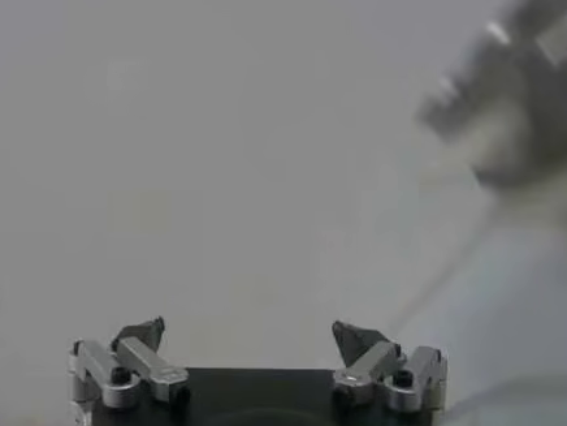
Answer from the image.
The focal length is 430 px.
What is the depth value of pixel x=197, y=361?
about 65.1 cm

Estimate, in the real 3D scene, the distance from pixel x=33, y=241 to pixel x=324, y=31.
about 55.8 cm

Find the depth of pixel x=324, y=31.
about 66.1 cm

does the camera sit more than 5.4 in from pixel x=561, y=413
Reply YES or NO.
YES

